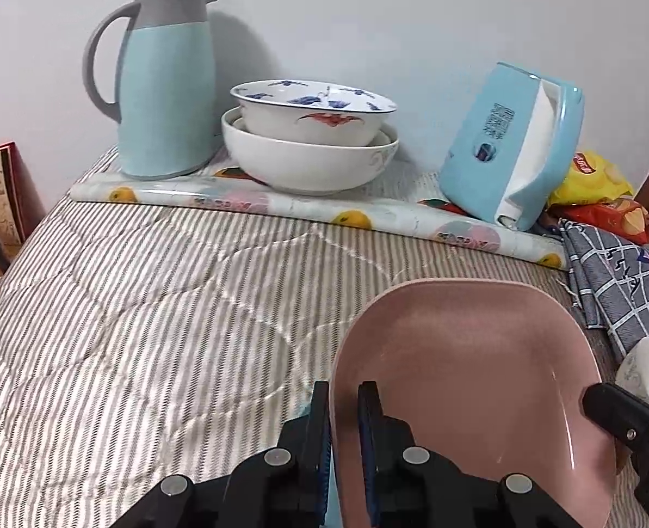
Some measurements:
Operator: How far is the point at (539, 458) from me, looking through this camera?
Robot: 12.1 centimeters, roughly.
Operator: Am I right that the point at (124, 490) is closer to the camera than the point at (329, 116), or not?
Robot: Yes.
Operator: Give me the range from the camera to the point at (180, 289).
Robot: That's 25.6 centimeters.
Operator: Quick one: depth of the point at (388, 77)?
Robot: Its depth is about 40.4 centimeters.
Operator: Is the point at (223, 332) at less than 11 centimeters from the camera?
Robot: No.
Operator: i need the depth for the point at (482, 325)
Robot: Approximately 14.9 centimeters.
Operator: How far are the point at (223, 332) and the point at (329, 116) from each other?
Robot: The distance is about 20.0 centimeters.
